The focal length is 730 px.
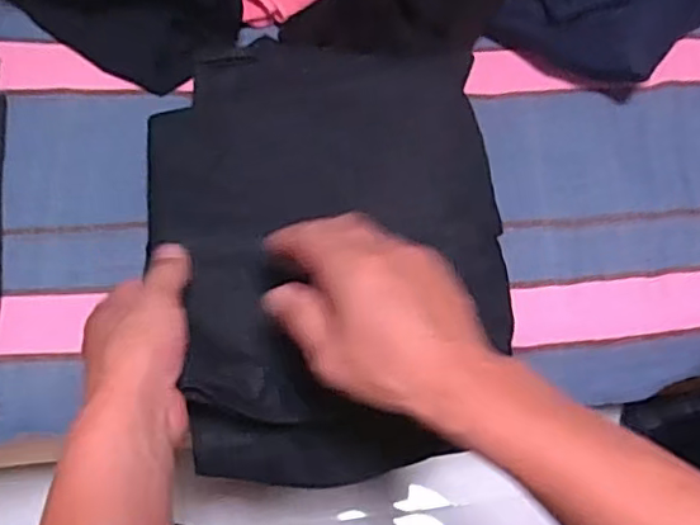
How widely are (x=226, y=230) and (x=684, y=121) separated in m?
0.42

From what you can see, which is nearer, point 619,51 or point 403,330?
point 403,330

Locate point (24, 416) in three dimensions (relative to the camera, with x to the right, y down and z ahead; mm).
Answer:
(-240, 114, 538)

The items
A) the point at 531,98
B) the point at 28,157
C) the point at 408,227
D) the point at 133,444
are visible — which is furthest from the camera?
the point at 531,98

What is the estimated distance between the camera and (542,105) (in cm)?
65.5

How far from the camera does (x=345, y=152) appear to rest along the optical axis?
1.767 ft

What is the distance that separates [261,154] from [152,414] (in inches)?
8.39

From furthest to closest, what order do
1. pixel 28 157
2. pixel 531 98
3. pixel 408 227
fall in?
pixel 531 98 > pixel 28 157 > pixel 408 227

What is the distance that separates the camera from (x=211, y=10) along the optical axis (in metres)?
0.62

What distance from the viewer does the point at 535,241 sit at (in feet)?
1.95

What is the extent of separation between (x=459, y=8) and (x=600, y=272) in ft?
0.83

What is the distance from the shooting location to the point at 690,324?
1.936 ft

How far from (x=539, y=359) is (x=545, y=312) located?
0.123ft

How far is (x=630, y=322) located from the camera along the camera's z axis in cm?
58.3

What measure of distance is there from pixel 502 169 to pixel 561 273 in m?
0.10

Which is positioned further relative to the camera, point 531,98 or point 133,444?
point 531,98

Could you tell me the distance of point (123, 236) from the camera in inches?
22.85

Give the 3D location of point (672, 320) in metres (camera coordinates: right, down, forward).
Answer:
(0.262, 0.047, 0.587)

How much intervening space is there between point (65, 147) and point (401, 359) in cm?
38.1

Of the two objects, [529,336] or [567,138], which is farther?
[567,138]

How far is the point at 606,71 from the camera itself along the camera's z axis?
62.1 cm

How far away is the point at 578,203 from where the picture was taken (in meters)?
0.60

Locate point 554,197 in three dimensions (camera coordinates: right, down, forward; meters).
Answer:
(0.172, -0.055, 0.607)
